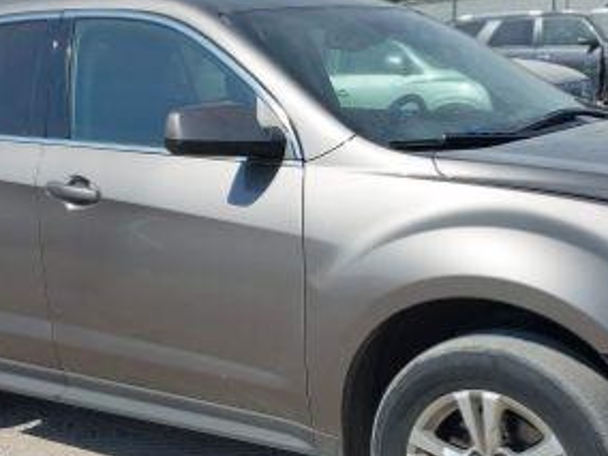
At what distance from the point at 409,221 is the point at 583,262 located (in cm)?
53

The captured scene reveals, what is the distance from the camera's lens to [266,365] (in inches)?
147

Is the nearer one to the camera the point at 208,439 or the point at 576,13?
the point at 208,439

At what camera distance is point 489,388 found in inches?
127

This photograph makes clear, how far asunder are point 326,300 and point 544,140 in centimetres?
89

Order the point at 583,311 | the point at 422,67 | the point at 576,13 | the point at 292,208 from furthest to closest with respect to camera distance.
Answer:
the point at 576,13, the point at 422,67, the point at 292,208, the point at 583,311

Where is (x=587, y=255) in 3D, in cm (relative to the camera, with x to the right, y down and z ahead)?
(75, 7, 311)

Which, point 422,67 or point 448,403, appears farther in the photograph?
point 422,67

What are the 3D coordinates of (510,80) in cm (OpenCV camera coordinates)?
(80, -57, 458)

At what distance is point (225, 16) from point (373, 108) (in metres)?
0.63

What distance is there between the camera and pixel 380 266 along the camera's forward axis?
3430 millimetres

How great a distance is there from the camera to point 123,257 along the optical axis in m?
4.02

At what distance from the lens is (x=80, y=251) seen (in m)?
4.15

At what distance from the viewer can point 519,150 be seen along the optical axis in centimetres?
357

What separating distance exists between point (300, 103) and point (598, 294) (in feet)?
3.84

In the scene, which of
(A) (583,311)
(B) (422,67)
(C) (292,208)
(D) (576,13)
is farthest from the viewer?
(D) (576,13)

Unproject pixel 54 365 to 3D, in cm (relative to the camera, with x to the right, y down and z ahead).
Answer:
(-92, 51, 437)

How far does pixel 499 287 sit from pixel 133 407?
1.57 meters

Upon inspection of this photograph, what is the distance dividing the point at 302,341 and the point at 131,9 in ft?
4.69

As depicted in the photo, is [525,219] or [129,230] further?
[129,230]

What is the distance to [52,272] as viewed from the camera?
4245 mm

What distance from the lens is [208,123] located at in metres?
3.61

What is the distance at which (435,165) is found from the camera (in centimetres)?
344
